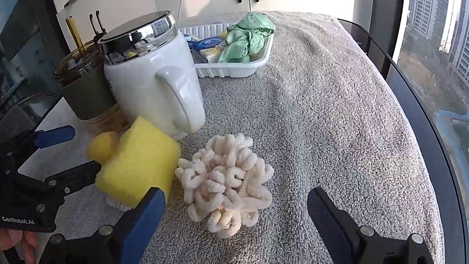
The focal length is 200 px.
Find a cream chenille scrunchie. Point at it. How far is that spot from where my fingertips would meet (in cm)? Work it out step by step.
Where the fingertips would meet: at (237, 190), depth: about 12.9 cm
Cream chenille scrunchie: at (222, 180), depth: about 12.3 cm
Forward = object depth - fingertip depth = 12.3 - 12.9 = -0.6 cm
Right of the fingertips: about -0.9 cm
Down from the fingertips: about -0.8 cm
Distance = sqrt(forward^2 + right^2 + down^2) = sqrt((-0.6)^2 + (-0.9)^2 + (-0.8)^2) = 1.3 cm
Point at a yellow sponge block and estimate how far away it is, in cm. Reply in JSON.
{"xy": [144, 161], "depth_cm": 13.8}
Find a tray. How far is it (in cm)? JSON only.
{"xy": [202, 31], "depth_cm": 39.0}
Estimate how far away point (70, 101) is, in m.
0.169
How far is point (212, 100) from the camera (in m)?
0.244
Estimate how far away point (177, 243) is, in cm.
13.2
